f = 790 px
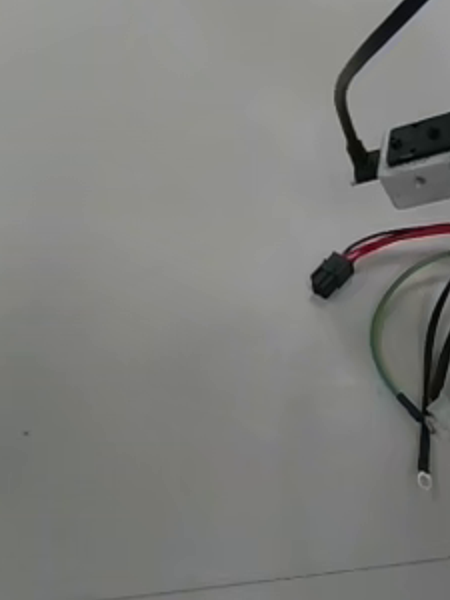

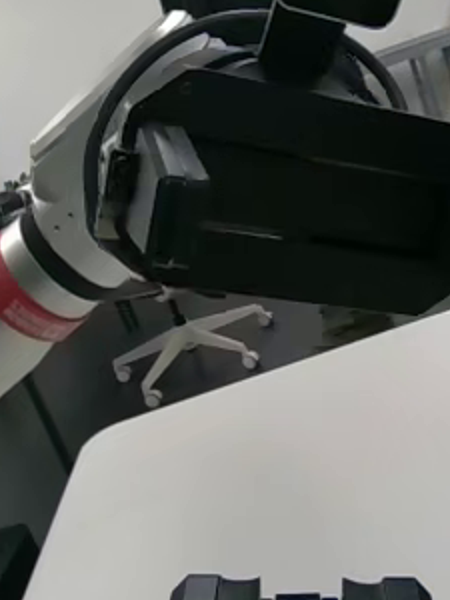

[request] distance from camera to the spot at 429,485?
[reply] 73.6 centimetres, roughly.
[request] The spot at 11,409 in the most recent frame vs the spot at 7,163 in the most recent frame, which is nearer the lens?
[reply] The spot at 11,409 in the most recent frame is closest.
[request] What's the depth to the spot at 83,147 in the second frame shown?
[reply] Roughly 36.9 centimetres.
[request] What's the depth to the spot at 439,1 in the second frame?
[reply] Depth: 472.6 centimetres.
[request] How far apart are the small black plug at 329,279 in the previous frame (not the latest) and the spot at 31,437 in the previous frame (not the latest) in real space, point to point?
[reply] Close to 17.3 centimetres.
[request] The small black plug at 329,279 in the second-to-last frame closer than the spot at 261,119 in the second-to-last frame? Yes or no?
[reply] Yes.
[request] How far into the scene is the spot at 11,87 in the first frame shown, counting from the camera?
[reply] Roughly 59.9 centimetres from the viewpoint.
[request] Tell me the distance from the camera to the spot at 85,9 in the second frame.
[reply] Estimated at 485.0 centimetres.
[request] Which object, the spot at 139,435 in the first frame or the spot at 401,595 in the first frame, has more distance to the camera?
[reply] The spot at 139,435 in the first frame is the more distant one.
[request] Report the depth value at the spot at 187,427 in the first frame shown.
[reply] About 40.2 centimetres.
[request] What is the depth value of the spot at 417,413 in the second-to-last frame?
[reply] It's 38.6 centimetres away.
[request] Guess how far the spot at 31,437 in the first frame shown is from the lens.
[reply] That's 41.0 centimetres.
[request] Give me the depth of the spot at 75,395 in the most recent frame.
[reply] It's roughly 346.9 centimetres from the lens.
